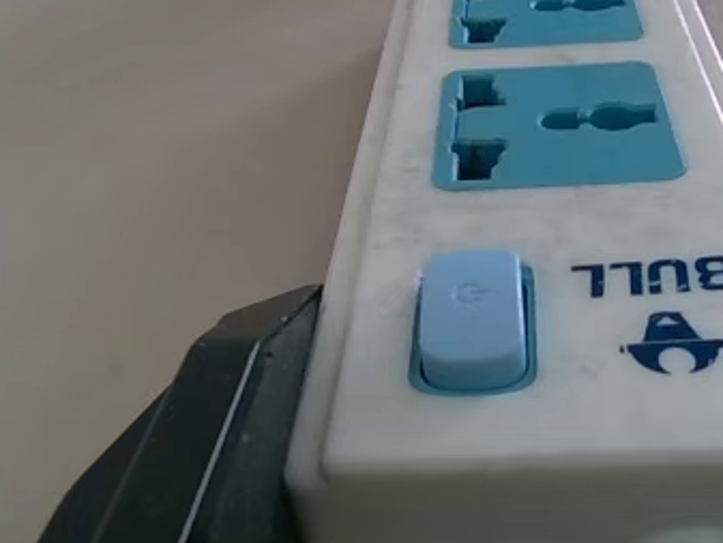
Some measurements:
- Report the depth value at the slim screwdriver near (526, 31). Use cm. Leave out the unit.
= can't see any slim screwdriver
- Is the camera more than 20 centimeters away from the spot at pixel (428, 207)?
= no
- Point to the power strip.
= (582, 271)
